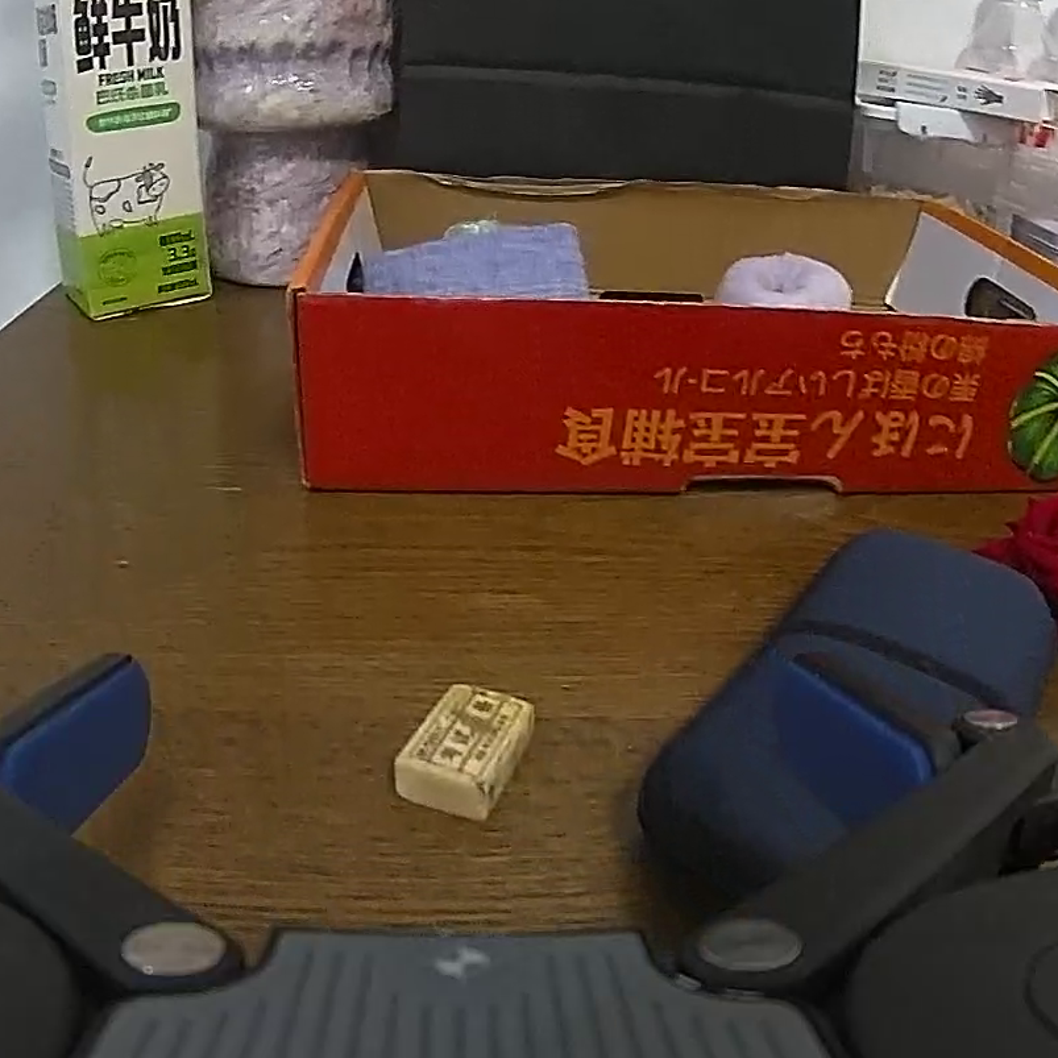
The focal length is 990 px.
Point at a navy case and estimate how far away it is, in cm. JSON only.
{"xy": [862, 702], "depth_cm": 11.6}
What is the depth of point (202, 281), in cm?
53.3
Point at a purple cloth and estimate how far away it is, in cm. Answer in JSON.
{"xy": [477, 262], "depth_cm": 42.2}
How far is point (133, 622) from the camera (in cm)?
26.6
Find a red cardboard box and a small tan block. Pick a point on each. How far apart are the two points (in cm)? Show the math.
Red cardboard box: at (721, 403), depth ≈ 32.1 cm
Small tan block: at (465, 751), depth ≈ 20.7 cm
Offset in the image plane ≈ 11.6 cm
Depth offset = 32.1 - 20.7 = 11.4 cm
Total distance = sqrt(offset in the image plane^2 + depth offset^2) = sqrt(11.6^2 + 11.4^2) = 16.3 cm
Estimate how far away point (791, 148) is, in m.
0.51
